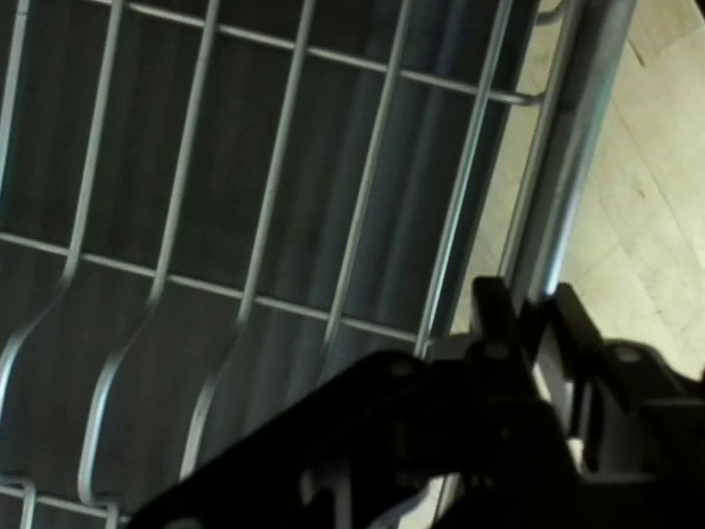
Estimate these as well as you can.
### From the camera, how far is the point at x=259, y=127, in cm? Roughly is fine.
roughly 23 cm

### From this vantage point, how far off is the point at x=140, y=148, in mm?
roughly 230 mm

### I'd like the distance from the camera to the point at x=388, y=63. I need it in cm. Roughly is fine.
roughly 22 cm

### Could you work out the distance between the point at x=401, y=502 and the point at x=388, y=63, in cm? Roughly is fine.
roughly 14 cm

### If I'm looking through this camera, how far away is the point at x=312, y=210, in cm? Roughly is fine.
roughly 23 cm

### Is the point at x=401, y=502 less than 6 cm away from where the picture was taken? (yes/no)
no

